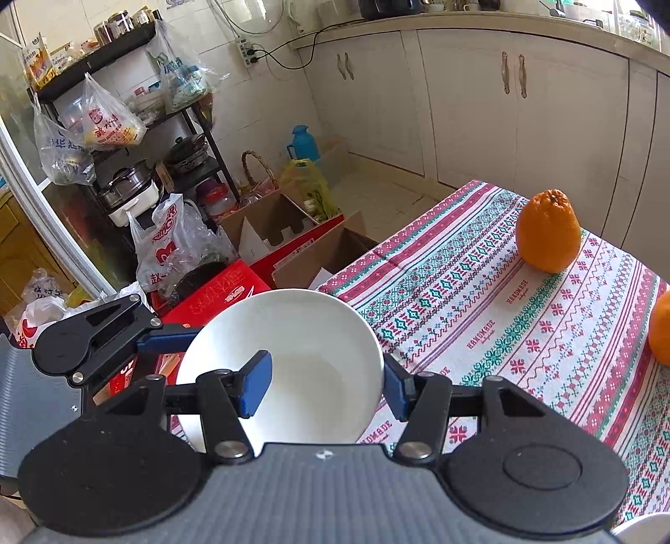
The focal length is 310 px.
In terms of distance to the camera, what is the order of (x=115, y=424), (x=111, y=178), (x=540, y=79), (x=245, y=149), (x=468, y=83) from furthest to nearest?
(x=245, y=149), (x=111, y=178), (x=468, y=83), (x=540, y=79), (x=115, y=424)

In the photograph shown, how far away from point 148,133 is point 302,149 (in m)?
0.815

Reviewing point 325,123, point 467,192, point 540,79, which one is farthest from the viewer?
point 325,123

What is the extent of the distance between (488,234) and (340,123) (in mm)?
1484

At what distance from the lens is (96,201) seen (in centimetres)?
102.6

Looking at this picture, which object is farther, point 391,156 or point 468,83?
point 391,156

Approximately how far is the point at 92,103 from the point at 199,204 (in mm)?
760

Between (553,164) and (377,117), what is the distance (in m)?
0.851

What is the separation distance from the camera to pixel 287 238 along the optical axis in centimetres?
115.1

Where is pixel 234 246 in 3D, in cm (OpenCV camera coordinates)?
(-31.9, -14.4, 107.2)

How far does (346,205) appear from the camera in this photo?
4.963 ft

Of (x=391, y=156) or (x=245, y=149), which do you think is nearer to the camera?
(x=391, y=156)

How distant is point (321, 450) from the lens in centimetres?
5.7

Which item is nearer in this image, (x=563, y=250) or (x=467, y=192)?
(x=563, y=250)

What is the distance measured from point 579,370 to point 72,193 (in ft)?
5.237

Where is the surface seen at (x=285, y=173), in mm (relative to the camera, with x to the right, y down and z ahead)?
(-164, -482, 1249)

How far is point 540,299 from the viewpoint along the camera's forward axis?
27.5 centimetres

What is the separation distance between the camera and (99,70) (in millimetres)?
901

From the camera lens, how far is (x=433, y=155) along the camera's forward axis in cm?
119.6

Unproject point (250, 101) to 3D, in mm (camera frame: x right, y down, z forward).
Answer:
(-395, -992, 1422)

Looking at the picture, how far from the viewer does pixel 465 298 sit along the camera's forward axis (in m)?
0.306

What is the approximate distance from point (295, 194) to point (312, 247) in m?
0.395

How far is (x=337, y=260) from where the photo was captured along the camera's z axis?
84.5cm
